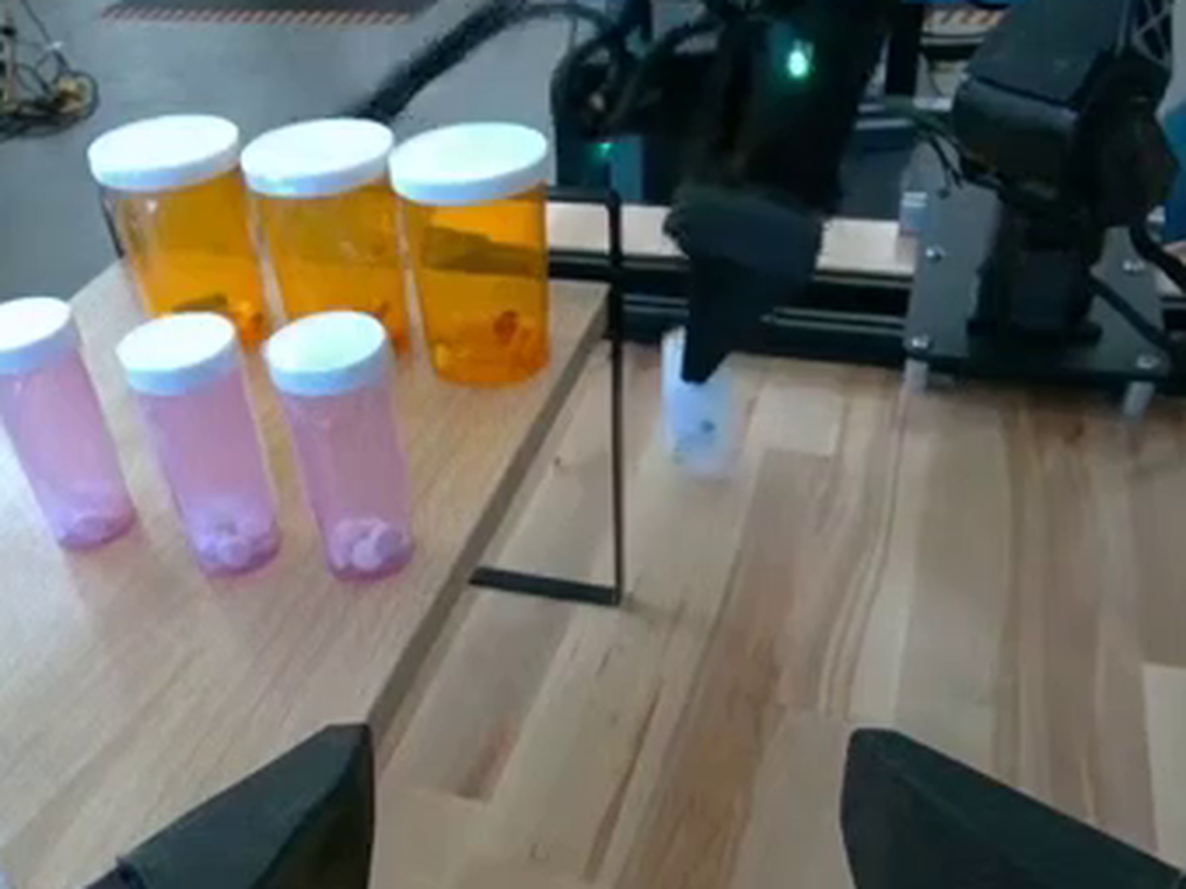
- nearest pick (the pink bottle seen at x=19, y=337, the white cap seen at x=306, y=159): pink bottle
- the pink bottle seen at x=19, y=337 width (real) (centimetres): 2.3
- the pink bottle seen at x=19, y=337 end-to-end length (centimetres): 6.5
